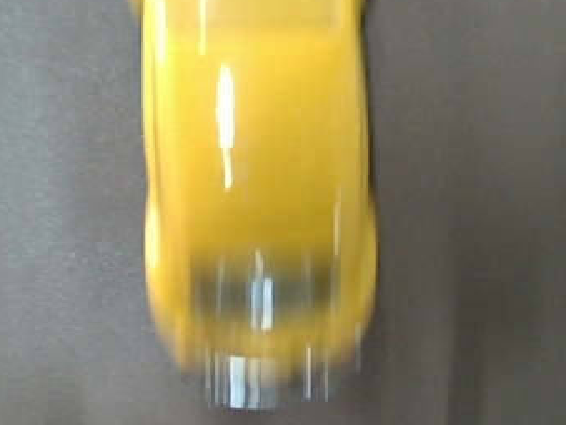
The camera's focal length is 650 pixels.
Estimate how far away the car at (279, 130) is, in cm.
12.3
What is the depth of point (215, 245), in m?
0.12
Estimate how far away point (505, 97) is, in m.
0.14
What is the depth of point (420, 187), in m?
0.15
